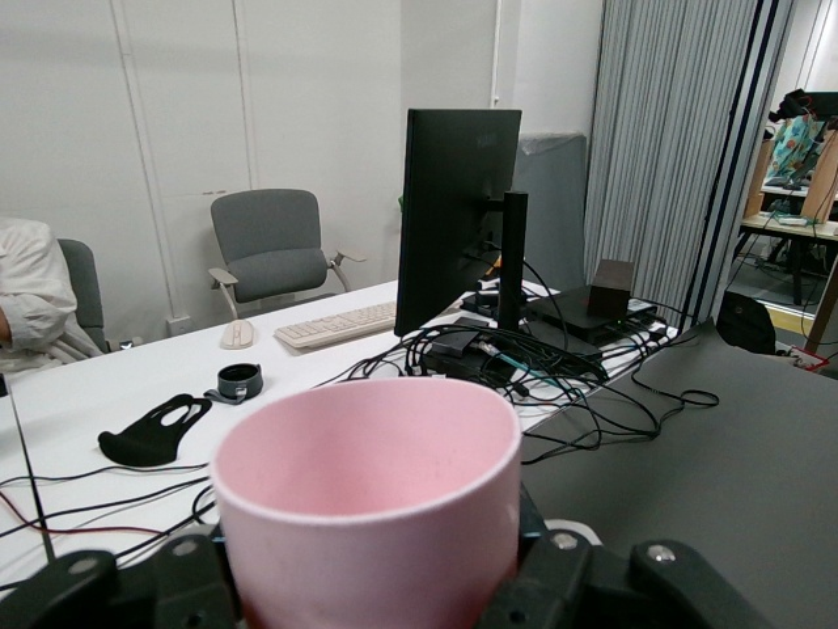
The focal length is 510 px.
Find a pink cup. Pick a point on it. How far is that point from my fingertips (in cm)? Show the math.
Where the fingertips would meet: pixel (391, 511), depth ≈ 16.4 cm
Pink cup: pixel (368, 486), depth ≈ 15.0 cm
Forward = object depth − fingertip depth = 15.0 − 16.4 = -1.4 cm
Right of the fingertips ≈ -0.6 cm
Down from the fingertips ≈ -1.3 cm
Distance = √(forward² + right² + down²) = √((-1.4)² + (-0.6)² + (-1.3)²) = 2.0 cm
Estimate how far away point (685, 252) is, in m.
2.197
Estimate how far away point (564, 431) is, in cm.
78.5
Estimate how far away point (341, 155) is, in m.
2.413
